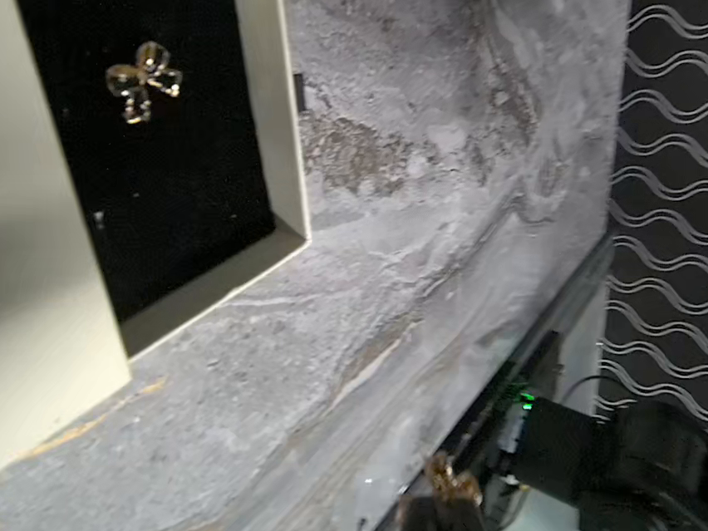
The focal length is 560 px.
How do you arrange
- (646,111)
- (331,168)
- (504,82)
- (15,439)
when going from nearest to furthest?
(15,439) < (331,168) < (504,82) < (646,111)

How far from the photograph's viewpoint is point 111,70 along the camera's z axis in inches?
4.82

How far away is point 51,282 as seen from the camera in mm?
112

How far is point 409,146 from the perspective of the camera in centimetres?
25.1

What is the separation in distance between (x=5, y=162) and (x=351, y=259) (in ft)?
0.489

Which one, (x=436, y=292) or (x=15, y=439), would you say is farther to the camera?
(x=436, y=292)

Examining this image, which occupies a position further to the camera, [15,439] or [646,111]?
[646,111]

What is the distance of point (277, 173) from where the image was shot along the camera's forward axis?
0.160 m

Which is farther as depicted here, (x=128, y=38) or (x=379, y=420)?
(x=379, y=420)

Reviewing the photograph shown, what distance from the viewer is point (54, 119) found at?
0.386ft

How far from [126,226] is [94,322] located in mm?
25

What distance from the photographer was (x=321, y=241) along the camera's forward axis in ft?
0.723

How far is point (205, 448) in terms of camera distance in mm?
203

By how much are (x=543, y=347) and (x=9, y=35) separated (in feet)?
1.501

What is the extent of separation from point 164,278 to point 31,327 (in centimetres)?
3.8

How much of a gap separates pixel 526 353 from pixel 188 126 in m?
0.386

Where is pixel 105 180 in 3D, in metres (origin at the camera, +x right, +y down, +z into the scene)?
(-0.052, -0.018, 0.129)

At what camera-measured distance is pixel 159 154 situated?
0.450 feet

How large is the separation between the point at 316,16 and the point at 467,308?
205mm

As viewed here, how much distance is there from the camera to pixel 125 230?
0.136 metres

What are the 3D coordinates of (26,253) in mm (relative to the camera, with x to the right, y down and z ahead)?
(-55, -3, 107)

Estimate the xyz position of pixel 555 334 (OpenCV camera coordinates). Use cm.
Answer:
(18.9, 5.9, 49.9)

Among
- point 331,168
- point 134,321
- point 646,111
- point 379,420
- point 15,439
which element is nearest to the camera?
point 15,439
